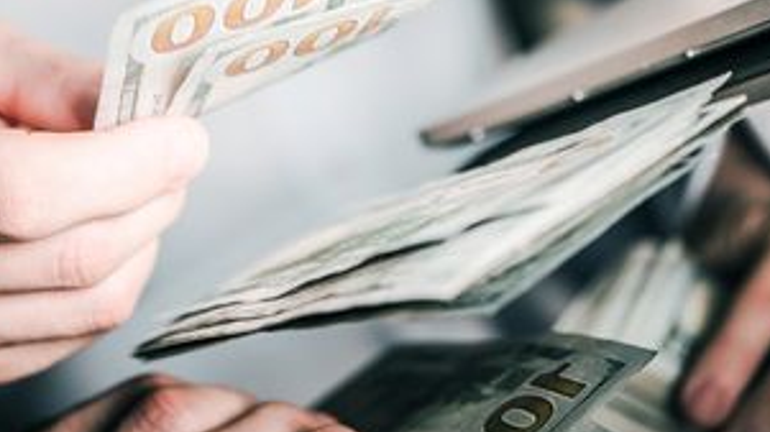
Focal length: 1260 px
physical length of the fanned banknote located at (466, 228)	5.7 in
